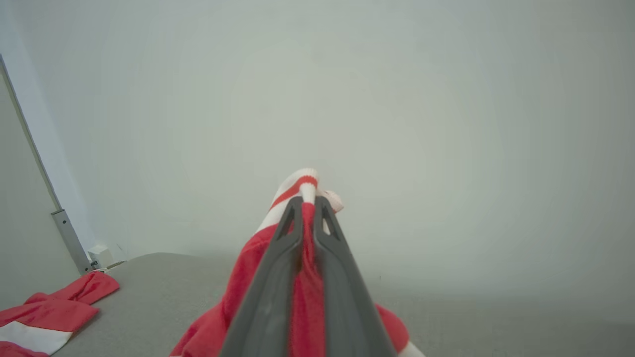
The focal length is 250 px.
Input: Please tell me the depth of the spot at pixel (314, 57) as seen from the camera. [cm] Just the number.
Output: 42.6
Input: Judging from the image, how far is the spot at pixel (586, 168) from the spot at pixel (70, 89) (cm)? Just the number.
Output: 113.2
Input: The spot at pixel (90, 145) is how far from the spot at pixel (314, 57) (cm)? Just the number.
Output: 68.4
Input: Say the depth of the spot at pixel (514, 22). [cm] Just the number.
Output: 33.3
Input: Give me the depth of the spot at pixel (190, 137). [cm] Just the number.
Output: 55.2
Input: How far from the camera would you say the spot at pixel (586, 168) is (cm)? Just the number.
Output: 35.1
